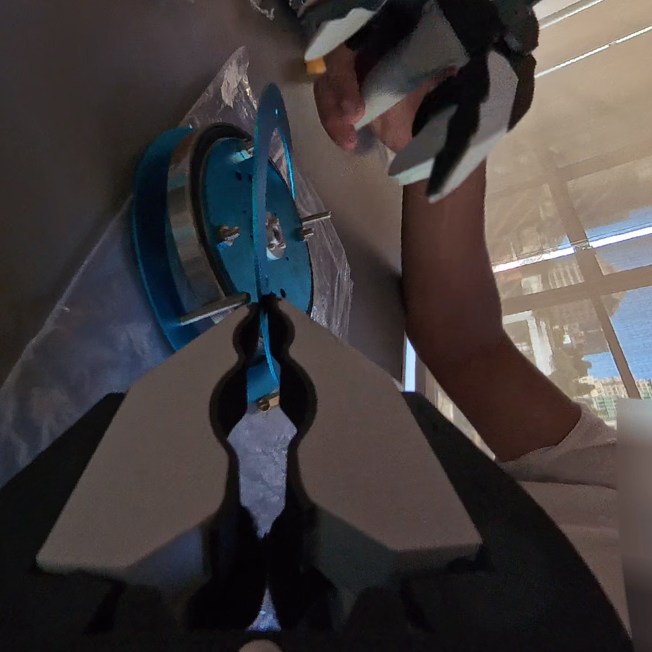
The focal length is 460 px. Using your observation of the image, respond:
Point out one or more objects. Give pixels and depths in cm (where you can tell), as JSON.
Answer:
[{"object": "round blue disc assembly", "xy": [196, 226], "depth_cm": 14.9}, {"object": "thin blue ring", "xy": [271, 178]}]

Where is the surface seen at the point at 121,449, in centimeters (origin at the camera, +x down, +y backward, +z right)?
(2.2, -7.7, -3.7)

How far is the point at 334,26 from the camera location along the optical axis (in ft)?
0.72

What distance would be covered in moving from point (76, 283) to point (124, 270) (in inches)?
0.83

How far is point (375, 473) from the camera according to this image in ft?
0.26

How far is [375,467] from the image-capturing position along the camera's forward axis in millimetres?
79

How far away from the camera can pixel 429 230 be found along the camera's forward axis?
0.43 metres

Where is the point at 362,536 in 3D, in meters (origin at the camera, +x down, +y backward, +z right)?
(0.031, -0.067, 0.005)

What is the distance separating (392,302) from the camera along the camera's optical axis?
0.47 m

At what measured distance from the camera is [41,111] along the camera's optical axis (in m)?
0.13

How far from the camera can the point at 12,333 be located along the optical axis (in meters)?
0.11

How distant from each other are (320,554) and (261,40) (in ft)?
1.05

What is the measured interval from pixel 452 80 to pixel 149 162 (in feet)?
0.53

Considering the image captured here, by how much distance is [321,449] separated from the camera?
0.08m

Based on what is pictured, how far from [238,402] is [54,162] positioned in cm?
9.4
